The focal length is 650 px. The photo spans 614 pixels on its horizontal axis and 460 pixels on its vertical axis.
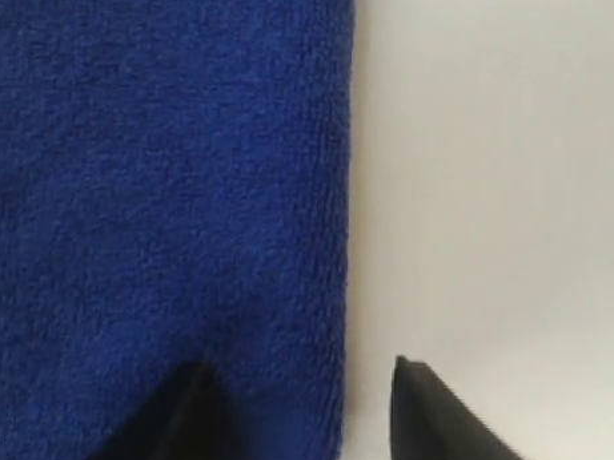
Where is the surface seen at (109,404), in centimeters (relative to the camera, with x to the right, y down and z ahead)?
(-3.7, 3.3, 12.2)

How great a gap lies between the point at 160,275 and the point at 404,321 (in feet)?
0.175

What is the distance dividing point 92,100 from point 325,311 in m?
0.062

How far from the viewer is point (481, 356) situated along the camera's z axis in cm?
14.6

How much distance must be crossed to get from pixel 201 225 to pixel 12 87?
45mm

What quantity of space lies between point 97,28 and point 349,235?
66 millimetres

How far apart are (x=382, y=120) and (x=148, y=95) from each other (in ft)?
0.162

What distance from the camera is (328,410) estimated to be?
0.127 m

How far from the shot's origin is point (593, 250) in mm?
150

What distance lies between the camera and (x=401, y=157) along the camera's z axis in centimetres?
14.3

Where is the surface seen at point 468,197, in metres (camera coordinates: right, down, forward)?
(0.035, -0.007, 0.145)

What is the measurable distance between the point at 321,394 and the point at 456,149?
0.199ft

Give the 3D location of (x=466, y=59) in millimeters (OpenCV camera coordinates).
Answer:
(35, -37, 145)

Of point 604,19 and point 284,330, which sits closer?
point 284,330

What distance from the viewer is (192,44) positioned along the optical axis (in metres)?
0.131

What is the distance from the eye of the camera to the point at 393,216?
0.142 meters

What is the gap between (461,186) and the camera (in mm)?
145

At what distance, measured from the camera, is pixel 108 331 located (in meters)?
0.125

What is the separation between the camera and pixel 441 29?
14.4 centimetres
